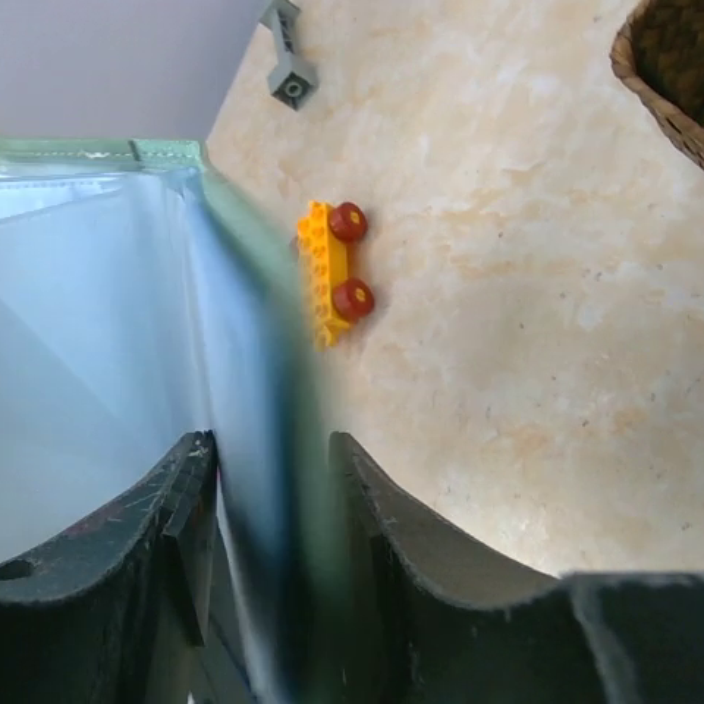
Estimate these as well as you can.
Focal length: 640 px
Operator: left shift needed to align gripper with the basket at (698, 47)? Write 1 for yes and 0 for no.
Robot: 0
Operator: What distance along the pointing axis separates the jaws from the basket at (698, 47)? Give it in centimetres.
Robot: The basket at (698, 47) is 18.2 cm ahead.
